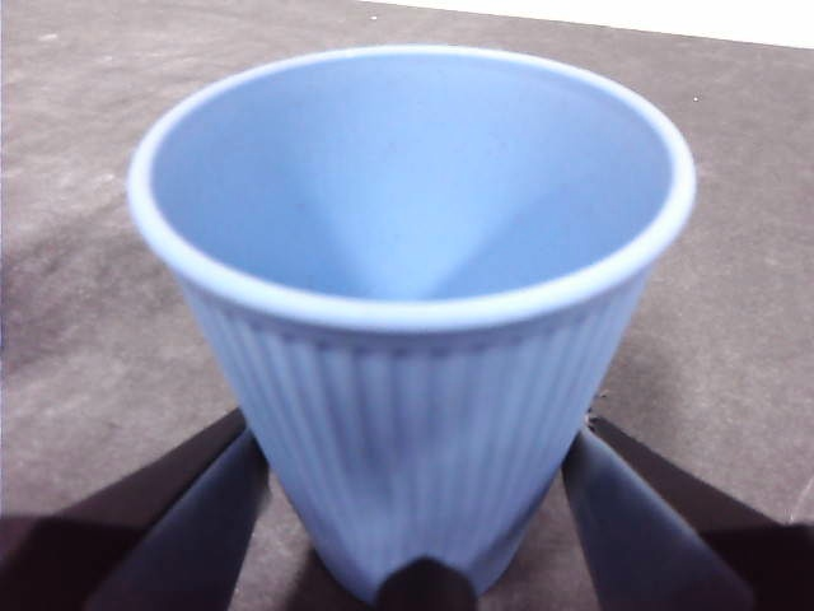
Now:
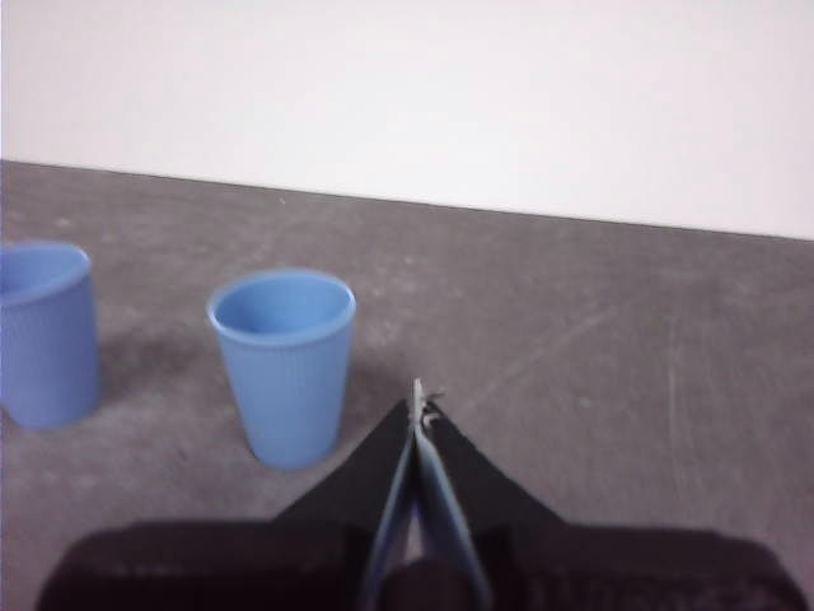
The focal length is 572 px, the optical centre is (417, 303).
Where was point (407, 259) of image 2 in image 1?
hidden
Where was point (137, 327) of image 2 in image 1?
[110, 207]
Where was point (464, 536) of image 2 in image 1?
on the gripper
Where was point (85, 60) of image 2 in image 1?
out of view
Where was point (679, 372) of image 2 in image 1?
out of view
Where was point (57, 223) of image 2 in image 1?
[43, 39]
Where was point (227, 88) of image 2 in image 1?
out of view
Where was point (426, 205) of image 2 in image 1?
[602, 29]
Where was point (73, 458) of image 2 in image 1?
out of view
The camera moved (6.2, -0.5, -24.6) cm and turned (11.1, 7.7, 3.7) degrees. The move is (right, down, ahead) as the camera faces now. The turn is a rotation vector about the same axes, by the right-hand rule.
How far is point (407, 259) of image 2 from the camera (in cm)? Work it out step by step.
In image 1: hidden, so can't triangulate
Estimated depth ≈ 63.3 cm
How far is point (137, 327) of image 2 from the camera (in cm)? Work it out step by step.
In image 1: (110, 207)
Lens distortion: small
With the camera's turn undone = (110, 207) rotated by (-11.1, -7.7, -3.7) degrees = (4, 339)
Disparity in x = 4 - 137 = -133 px
Pixels from centre = 4 - 417 = -413 px
Depth = (focal length · move right - pixels from centre · move ahead) / disparity = (572 · 6.2 - (-413) · (-24.6)) / (-133) = (3546.4 - 10159.8) / (-133) = -6613.4 / (-133) = 49.7 cm
